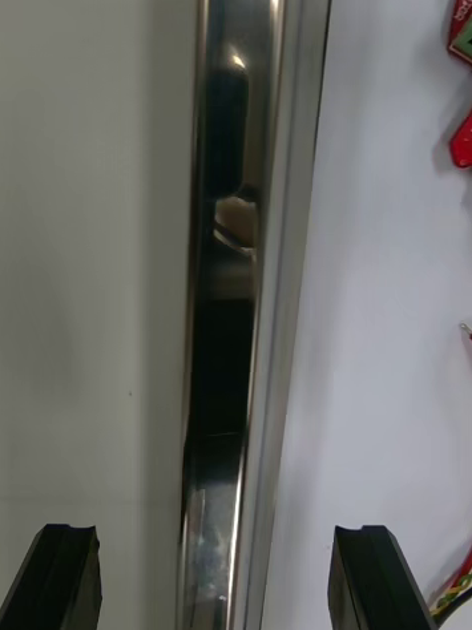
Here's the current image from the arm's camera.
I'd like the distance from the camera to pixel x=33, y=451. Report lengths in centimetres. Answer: 12.6 centimetres
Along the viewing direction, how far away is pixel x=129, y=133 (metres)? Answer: 0.099 metres
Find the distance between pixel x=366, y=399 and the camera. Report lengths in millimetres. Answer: 124 millimetres
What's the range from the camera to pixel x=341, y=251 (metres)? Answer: 0.110 metres
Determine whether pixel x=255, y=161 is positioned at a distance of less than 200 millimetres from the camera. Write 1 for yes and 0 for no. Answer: 1
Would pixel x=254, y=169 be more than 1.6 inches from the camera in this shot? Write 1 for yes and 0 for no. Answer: 1
